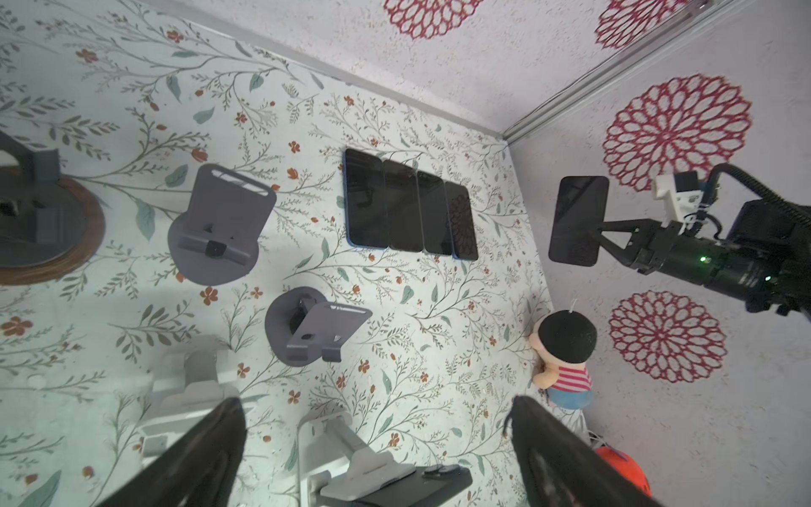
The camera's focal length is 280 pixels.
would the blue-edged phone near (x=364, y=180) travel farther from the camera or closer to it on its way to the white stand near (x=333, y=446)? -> closer
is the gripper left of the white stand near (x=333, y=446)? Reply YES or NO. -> NO
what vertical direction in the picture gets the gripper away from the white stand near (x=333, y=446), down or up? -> up
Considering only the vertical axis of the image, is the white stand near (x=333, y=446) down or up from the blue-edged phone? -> down
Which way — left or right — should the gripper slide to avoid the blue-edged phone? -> right
